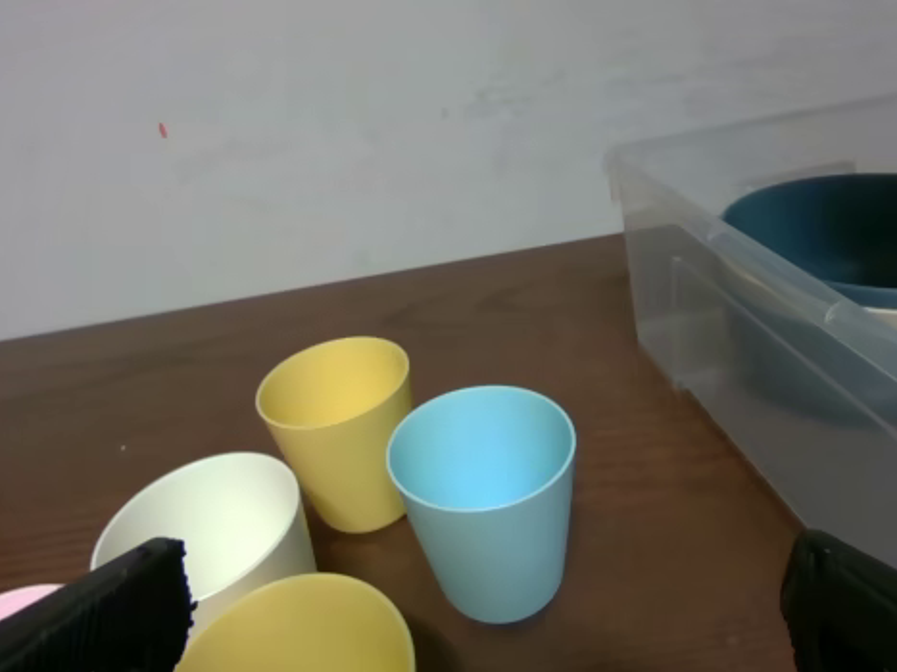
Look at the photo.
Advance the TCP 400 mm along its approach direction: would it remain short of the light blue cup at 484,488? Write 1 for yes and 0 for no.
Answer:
0
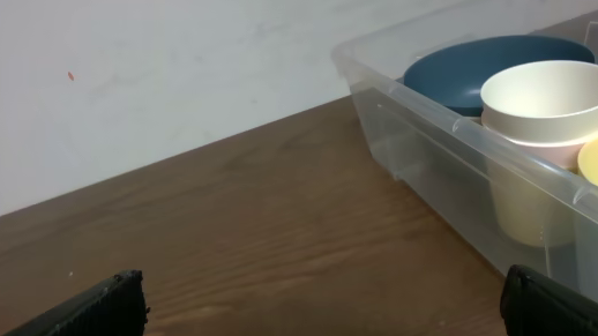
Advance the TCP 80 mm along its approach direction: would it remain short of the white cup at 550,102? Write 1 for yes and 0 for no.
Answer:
1
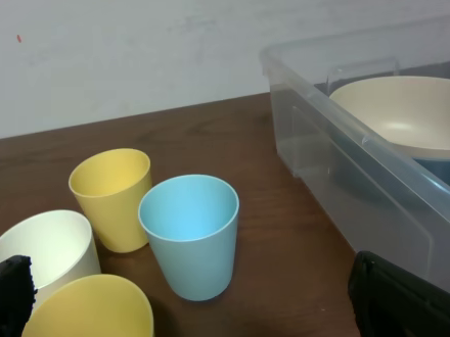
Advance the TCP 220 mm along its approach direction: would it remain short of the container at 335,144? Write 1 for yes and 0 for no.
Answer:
0
